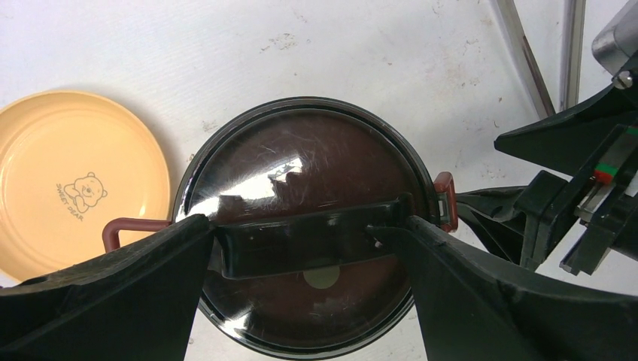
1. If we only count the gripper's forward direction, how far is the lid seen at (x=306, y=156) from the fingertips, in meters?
Roughly 0.04m ahead of the tips.
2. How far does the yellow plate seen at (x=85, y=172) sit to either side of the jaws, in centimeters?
For the yellow plate seen at (x=85, y=172): 24cm left.
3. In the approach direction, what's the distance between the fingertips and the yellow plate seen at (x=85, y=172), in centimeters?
14cm from the fingertips.
